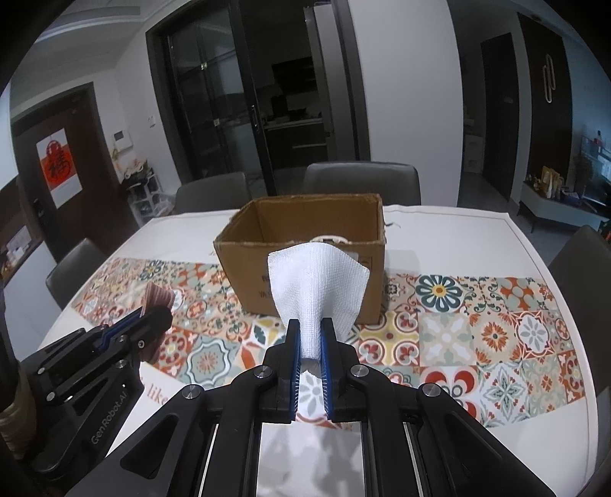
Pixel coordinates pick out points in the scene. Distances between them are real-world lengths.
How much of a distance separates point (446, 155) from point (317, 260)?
1.45m

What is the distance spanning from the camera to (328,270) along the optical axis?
0.14 m

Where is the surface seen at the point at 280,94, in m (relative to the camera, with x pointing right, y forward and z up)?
(-0.453, 3.015, 2.674)

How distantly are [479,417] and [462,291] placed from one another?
230 mm

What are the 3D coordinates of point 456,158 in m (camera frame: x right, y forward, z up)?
(0.896, 1.128, 0.638)

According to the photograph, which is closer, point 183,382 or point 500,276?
point 183,382

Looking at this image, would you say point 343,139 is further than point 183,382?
Yes

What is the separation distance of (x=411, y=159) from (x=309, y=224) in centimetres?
116.4

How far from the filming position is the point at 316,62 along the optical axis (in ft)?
3.82

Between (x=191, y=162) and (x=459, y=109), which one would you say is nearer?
(x=459, y=109)

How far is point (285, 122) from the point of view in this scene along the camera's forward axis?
10.070ft

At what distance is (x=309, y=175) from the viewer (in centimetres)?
72.4

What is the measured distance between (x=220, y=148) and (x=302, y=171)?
1.85 meters

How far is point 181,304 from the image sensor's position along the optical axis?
45.1 cm

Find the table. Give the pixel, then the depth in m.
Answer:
(458, 245), 0.459 m

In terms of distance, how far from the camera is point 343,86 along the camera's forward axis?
3.806ft

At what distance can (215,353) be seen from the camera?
1.131ft

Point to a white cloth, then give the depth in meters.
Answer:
[317, 283], 0.135 meters

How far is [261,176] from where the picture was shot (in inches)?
68.01
